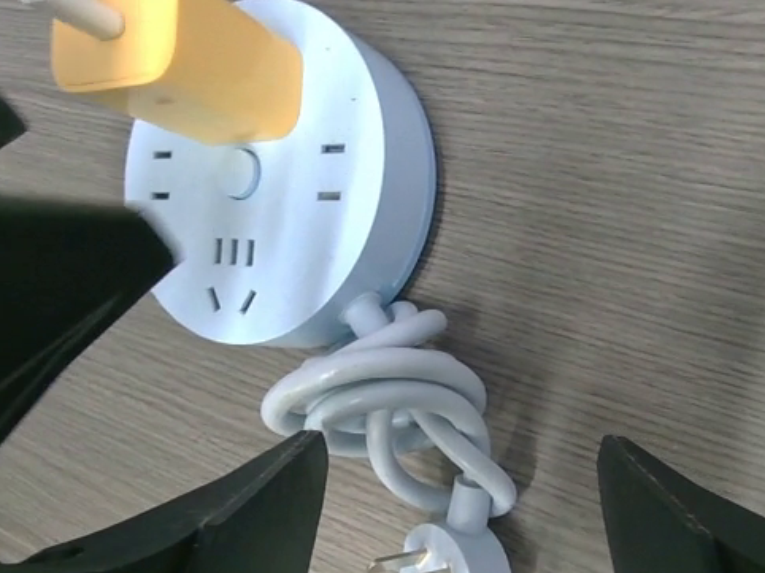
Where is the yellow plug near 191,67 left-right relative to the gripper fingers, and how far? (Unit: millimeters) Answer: left by 60
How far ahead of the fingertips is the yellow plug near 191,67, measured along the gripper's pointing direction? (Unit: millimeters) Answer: 60
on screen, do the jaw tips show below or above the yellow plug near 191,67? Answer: below
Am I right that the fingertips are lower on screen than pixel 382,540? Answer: no
